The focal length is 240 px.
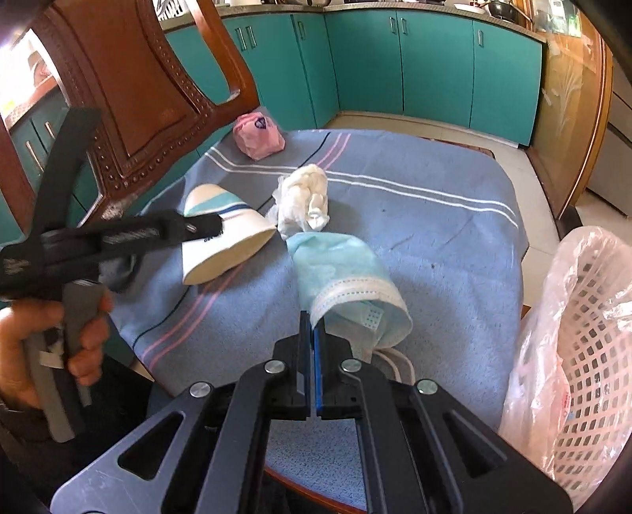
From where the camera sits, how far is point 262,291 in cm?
19.1

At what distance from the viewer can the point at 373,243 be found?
0.648 feet

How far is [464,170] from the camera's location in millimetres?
230

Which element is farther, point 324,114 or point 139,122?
point 324,114

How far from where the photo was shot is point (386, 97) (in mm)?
1224

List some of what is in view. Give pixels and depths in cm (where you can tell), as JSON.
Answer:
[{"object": "pink packet", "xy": [259, 137], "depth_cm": 31.1}, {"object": "cup", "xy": [226, 240], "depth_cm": 18.5}, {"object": "crumpled white tissue", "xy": [304, 198], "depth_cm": 19.9}, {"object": "light blue face mask", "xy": [343, 268], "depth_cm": 13.1}, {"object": "white mesh basket", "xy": [584, 336]}]

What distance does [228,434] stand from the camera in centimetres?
4.8

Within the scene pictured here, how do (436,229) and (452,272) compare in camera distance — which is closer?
(452,272)

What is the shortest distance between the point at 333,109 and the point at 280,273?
1.510 metres

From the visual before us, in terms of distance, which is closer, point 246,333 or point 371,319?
point 371,319

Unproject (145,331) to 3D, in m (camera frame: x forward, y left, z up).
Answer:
(0.176, 0.154, -0.069)

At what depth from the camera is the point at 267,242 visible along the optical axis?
22.6 centimetres

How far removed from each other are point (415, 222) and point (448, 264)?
2.04 inches

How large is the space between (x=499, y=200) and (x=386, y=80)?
1.387m

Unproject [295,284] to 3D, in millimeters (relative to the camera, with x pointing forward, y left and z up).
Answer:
(190, 14, -22)

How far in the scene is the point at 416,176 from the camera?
0.787ft

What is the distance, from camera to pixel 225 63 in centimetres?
29.8

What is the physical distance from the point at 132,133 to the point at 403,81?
4.761ft
